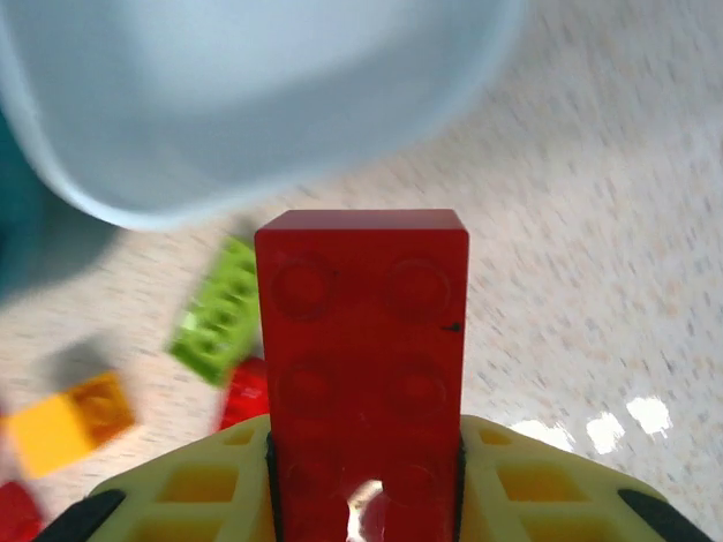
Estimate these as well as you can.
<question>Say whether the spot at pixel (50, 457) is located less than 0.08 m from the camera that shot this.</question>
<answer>no</answer>
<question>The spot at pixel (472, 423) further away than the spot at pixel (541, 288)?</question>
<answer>no</answer>
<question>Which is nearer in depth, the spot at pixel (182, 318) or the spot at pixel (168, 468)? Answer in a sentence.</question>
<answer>The spot at pixel (168, 468) is nearer.</answer>
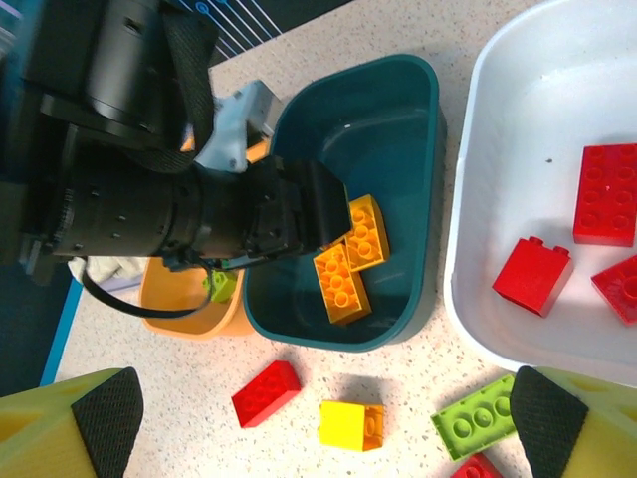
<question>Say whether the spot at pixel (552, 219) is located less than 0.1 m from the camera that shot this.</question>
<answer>no</answer>
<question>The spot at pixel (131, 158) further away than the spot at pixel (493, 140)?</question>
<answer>no</answer>
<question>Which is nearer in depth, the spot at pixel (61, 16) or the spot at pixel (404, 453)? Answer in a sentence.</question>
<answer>The spot at pixel (61, 16) is nearer.</answer>
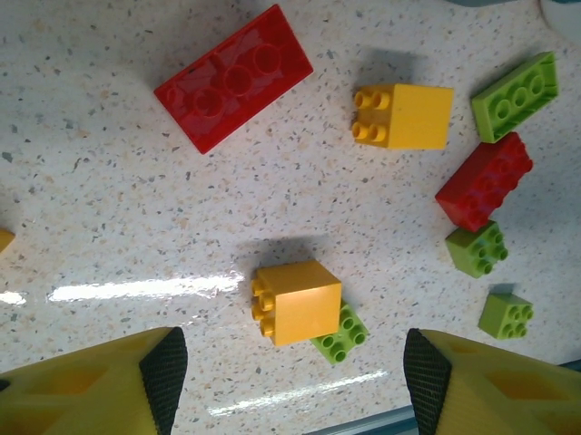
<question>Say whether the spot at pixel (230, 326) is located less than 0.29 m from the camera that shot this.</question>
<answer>yes</answer>
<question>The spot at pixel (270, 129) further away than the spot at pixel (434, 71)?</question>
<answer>no</answer>
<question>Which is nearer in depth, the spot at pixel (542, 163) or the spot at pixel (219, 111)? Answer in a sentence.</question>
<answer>The spot at pixel (219, 111) is nearer.</answer>
